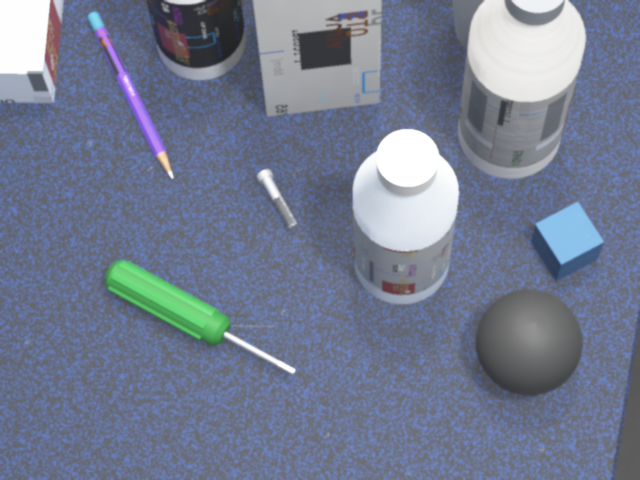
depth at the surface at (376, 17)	87.9 cm.
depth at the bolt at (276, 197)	94.6 cm.
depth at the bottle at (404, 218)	83.0 cm.
